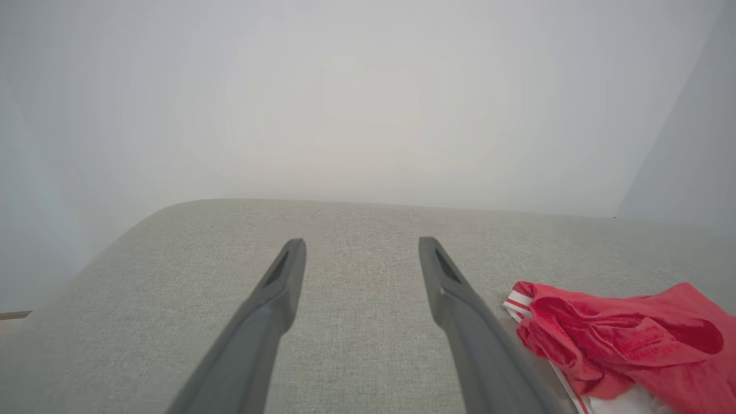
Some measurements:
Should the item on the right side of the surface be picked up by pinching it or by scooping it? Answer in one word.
Pinching
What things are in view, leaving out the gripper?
Crumpled red fabric with some white, a grey surface, and pale walls
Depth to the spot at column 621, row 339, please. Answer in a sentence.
Relative to the camera, the spot at column 621, row 339 sits at a depth of 173 millimetres.
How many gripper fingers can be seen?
Two fingers
